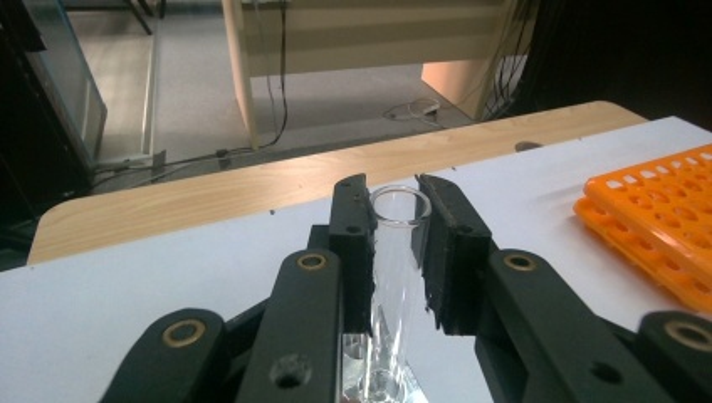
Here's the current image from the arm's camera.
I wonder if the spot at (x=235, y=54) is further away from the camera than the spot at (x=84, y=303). Yep
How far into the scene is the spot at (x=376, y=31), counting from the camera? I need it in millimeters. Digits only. 1494
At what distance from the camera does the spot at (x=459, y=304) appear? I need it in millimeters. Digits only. 82
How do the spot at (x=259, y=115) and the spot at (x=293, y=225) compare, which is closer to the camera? spot at (x=293, y=225)
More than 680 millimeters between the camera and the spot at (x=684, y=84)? Yep
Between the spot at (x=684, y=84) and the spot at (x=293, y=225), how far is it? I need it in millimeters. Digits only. 1261
